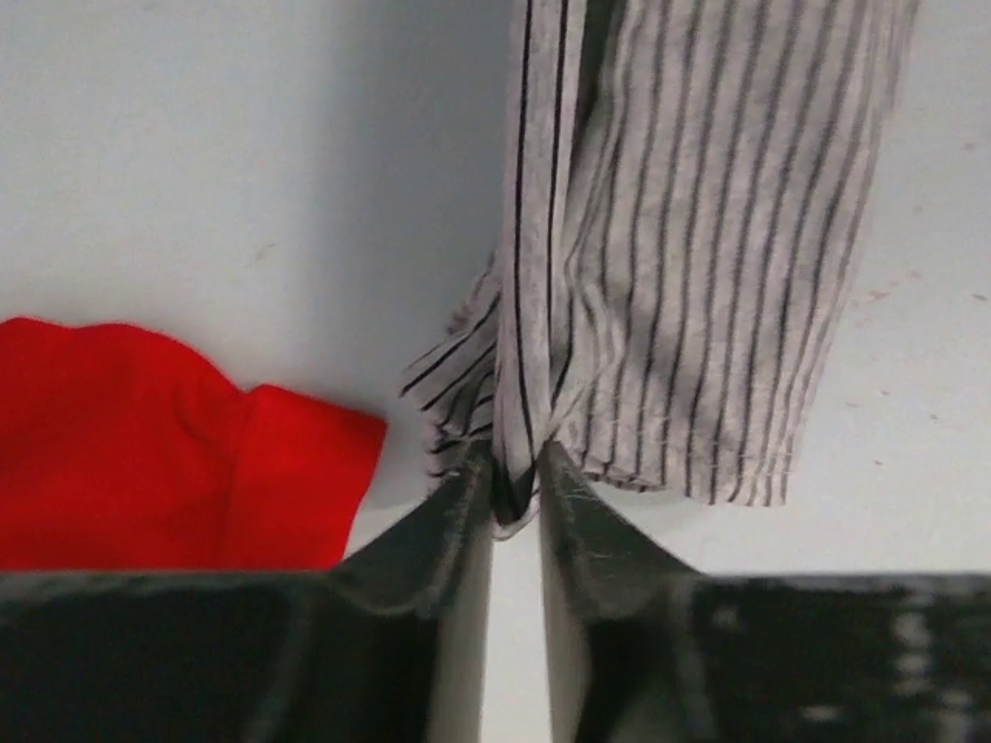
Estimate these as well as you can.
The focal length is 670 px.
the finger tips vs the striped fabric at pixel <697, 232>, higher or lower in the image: Lower.
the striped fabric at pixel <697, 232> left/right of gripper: Right.
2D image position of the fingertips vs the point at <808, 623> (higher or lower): Higher.
